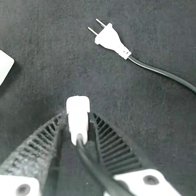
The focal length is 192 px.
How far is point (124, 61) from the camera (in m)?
0.205
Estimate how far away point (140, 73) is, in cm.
20.0
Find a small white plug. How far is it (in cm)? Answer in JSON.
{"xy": [78, 116], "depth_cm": 12.4}
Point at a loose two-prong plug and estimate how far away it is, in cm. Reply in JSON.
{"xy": [110, 39], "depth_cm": 20.6}
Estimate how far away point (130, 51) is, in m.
0.205
